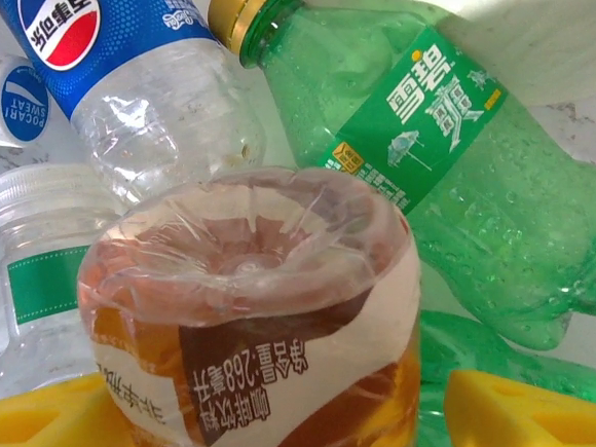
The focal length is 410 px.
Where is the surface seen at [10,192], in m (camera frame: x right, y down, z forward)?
(-0.094, -0.010, 0.130)

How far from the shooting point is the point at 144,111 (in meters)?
0.117

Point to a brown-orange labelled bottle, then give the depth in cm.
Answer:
(255,323), 5.9 cm

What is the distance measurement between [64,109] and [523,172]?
13.8 centimetres

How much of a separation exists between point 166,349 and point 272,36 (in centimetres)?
11.2

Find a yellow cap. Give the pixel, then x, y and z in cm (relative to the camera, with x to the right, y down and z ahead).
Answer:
[236,12], at (-2.0, -6.8, 13.1)

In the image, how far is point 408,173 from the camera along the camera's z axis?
114 mm

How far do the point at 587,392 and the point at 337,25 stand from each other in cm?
14.3

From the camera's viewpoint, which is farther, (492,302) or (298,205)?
(492,302)

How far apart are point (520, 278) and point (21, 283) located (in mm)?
150

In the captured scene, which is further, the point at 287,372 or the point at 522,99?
the point at 522,99

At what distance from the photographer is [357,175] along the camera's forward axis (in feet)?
0.393

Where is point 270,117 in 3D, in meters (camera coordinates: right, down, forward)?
(-0.010, -0.039, 0.151)

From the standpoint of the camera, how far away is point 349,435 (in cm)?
6.4

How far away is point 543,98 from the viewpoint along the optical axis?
0.538ft

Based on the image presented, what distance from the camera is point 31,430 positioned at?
0.071 meters

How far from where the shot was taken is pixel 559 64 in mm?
132

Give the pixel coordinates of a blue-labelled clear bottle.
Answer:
(121,56)

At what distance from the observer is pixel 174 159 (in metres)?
0.123

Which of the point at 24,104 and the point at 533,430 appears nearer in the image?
the point at 533,430
